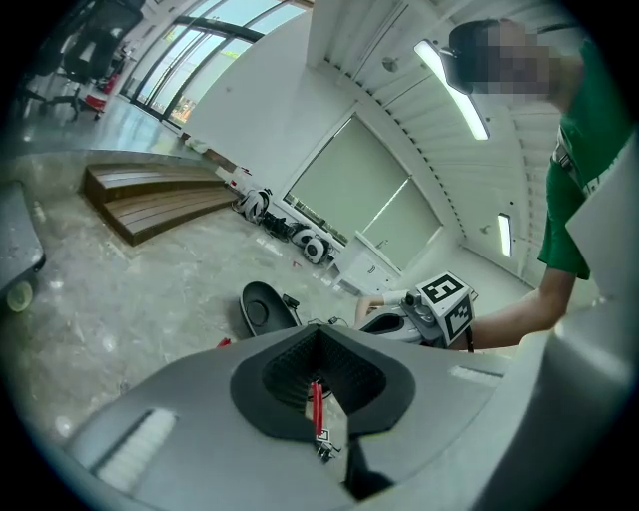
depth of pixel (223, 296): 0.81 m
closest to lens, pixel (233, 236) or pixel (220, 153): pixel (233, 236)
camera depth of pixel (422, 210): 3.26 m
more distant: pixel (281, 307) or pixel (203, 137): pixel (203, 137)
pixel (276, 230) observed depth: 2.28 m
